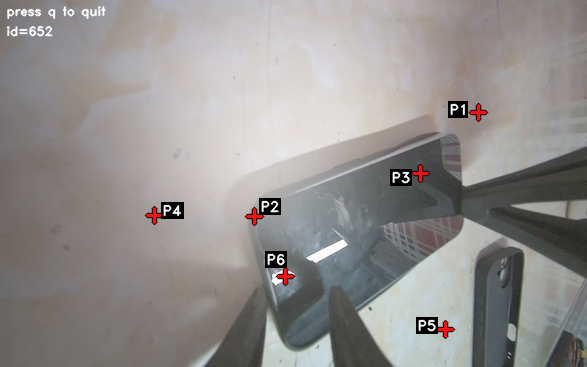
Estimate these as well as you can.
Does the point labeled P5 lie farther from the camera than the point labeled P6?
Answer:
yes
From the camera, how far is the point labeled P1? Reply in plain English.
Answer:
Roughly 18.2 cm.
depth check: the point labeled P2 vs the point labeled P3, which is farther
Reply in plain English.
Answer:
Probably the point labeled P3.
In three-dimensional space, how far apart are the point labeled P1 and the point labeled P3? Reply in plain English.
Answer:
Estimated: 11.5 cm.
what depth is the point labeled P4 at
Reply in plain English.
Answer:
The point labeled P4 sits about 7.7 cm away.
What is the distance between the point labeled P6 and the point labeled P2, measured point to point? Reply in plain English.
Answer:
About 3.0 cm, straight-line.
